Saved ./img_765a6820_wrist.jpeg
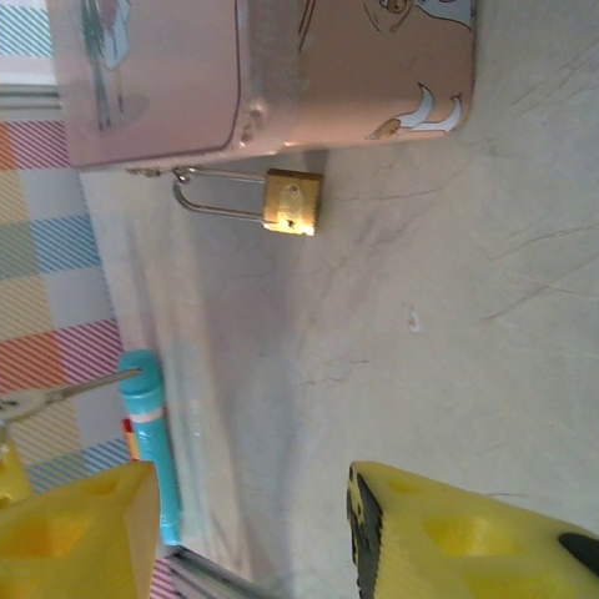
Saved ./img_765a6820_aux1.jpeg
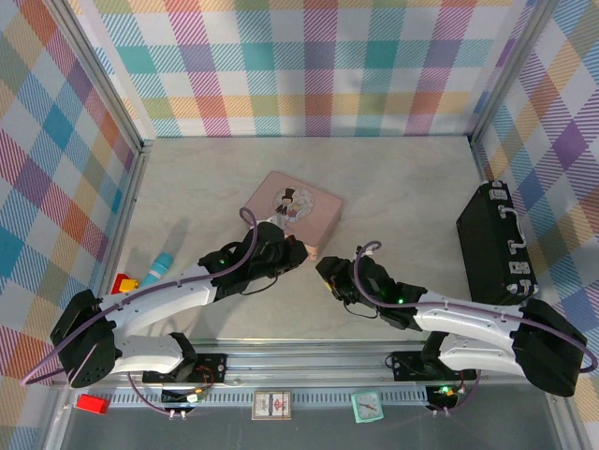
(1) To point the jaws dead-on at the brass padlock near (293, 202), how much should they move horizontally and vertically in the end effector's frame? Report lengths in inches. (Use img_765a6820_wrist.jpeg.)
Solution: right 0.8 / up 0.5
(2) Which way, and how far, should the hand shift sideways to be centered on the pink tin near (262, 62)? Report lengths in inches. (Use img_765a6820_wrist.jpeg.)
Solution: right 0.1
